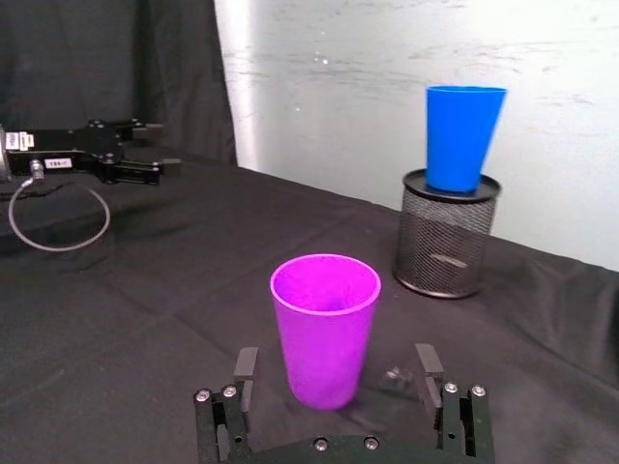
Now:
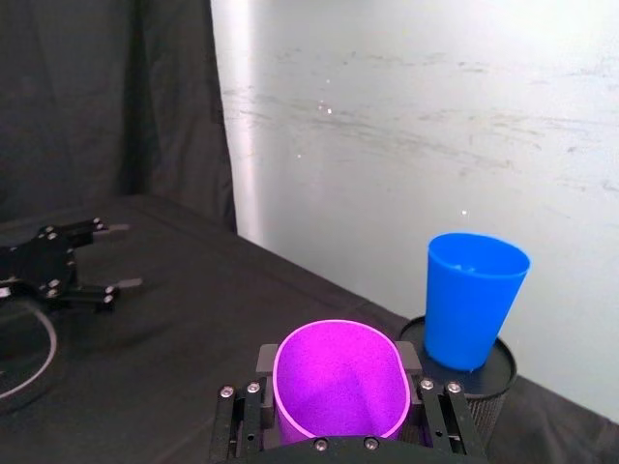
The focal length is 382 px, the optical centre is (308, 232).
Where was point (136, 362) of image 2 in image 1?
[175, 242]
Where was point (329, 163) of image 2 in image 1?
[326, 112]
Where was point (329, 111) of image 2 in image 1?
[325, 62]
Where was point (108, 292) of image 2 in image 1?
[155, 165]
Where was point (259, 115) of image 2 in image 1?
[258, 74]
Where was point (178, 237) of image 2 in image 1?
[193, 171]
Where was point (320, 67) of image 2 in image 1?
[315, 19]
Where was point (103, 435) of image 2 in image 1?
[158, 281]
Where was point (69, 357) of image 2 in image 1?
[114, 241]
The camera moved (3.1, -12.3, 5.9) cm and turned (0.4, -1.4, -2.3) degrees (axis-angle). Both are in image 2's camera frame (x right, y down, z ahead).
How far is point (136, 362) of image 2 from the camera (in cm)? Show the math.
In image 1: (175, 242)
Lens distortion: small
Without the rotation = (175, 242) rotated by (-0.4, 1.4, 2.3) degrees = (185, 239)
Disparity in y = 239 - 362 = -123 px
Pixels from centre = 239 - 232 = 7 px
Depth = (focal length × move down - pixels from centre × move ahead) / disparity = (382 × (-12.3) - 7 × 5.9) / (-123) = (-4698.6 - 41.3) / (-123) = -4739.9 / (-123) = 38.5 cm
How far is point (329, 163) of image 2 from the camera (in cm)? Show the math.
In image 1: (326, 112)
Lens distortion: small
Without the rotation = (326, 112) rotated by (-0.4, 1.4, 2.3) degrees = (340, 116)
Disparity in y = 116 - 163 = -47 px
Pixels from centre = 116 - 232 = -116 px
Depth = (focal length × move down - pixels from centre × move ahead) / disparity = (382 × (-12.3) - (-116) × 5.9) / (-47) = (-4698.6 - (-684.4)) / (-47) = -4014.2 / (-47) = 85.4 cm
